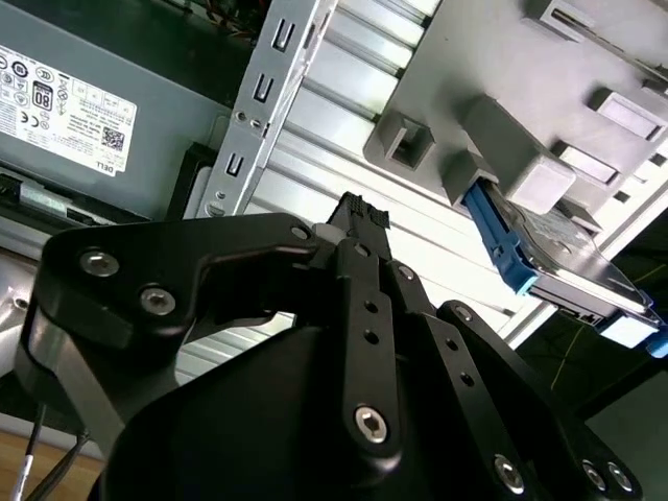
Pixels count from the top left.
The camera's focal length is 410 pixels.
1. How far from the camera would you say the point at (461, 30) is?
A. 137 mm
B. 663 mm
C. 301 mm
C
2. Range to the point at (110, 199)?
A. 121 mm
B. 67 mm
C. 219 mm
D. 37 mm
C
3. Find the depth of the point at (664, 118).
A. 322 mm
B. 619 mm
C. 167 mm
A
